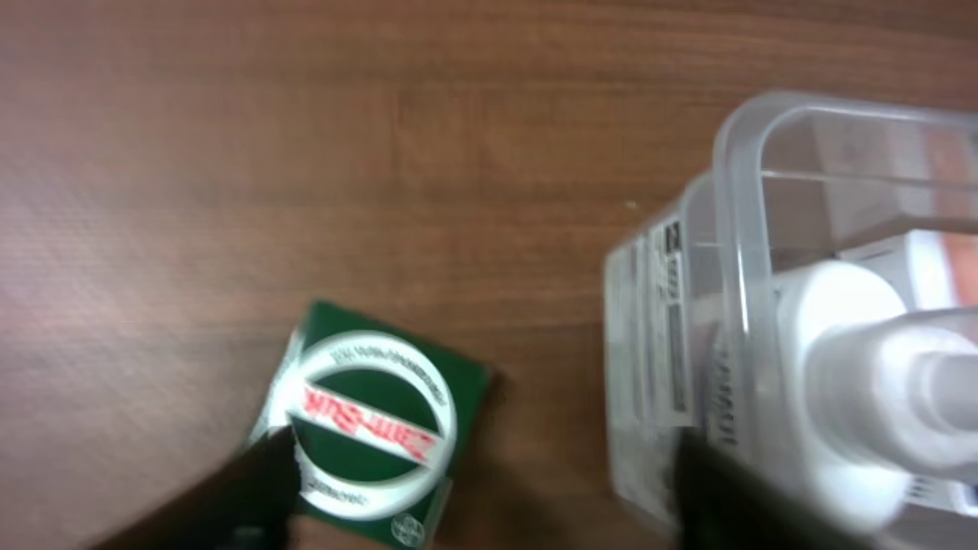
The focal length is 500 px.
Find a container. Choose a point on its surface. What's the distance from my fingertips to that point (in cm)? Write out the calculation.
Where the fingertips would meet: at (485, 452), depth ≈ 9.5 cm
Container: at (841, 173), depth ≈ 14.7 cm
Forward = object depth − fingertip depth = 14.7 − 9.5 = 5.2 cm
Right of the fingertips ≈ 10.6 cm
Down from the fingertips ≈ -6.5 cm
Distance = √(forward² + right² + down²) = √(5.2² + 10.6² + (-6.5)²) = 13.5 cm
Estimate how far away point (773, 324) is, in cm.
10.3
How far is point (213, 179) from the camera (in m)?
0.189
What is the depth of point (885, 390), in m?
0.090
